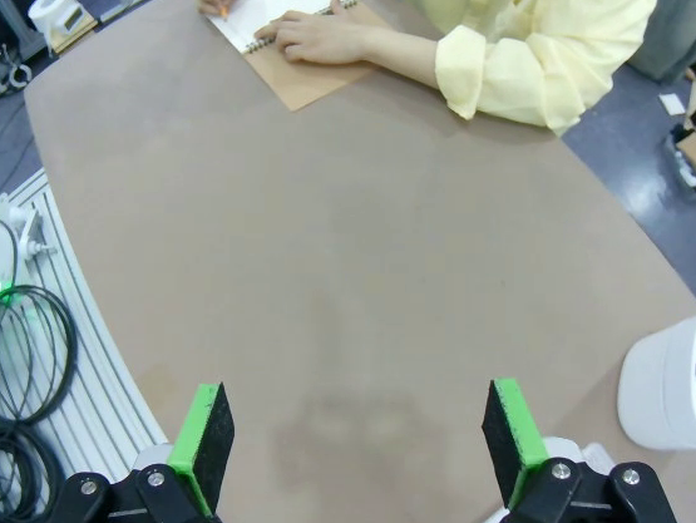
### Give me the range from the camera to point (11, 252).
I'd say 629 millimetres.

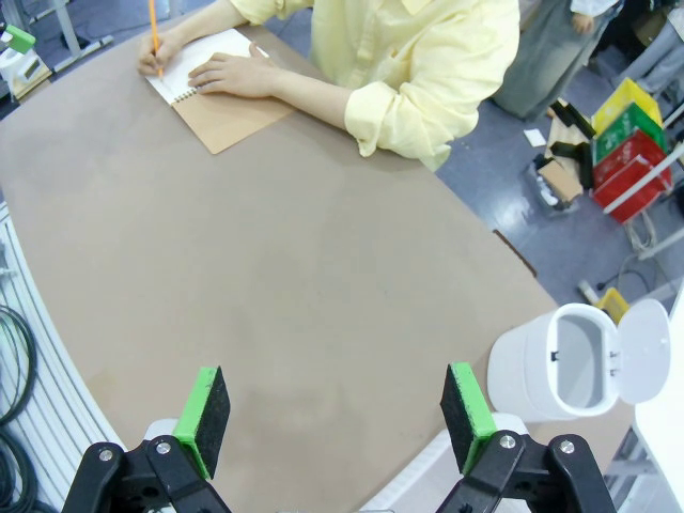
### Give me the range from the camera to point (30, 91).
I'd say 1200 millimetres.

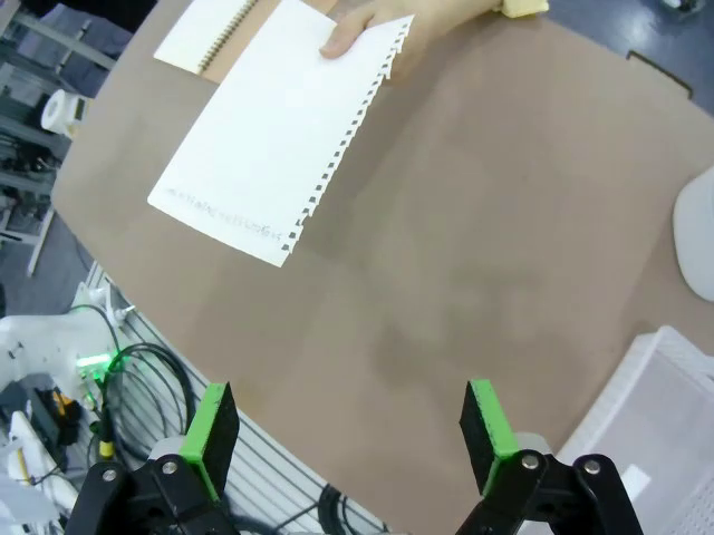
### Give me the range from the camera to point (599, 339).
I'd say 345 millimetres.

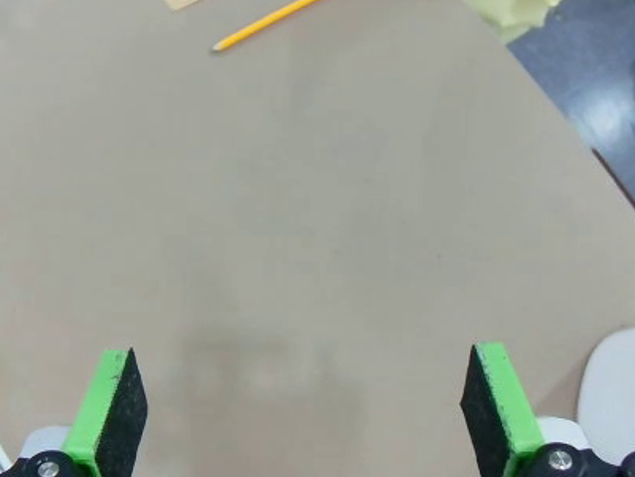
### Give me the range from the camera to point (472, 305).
I'd say 476 millimetres.

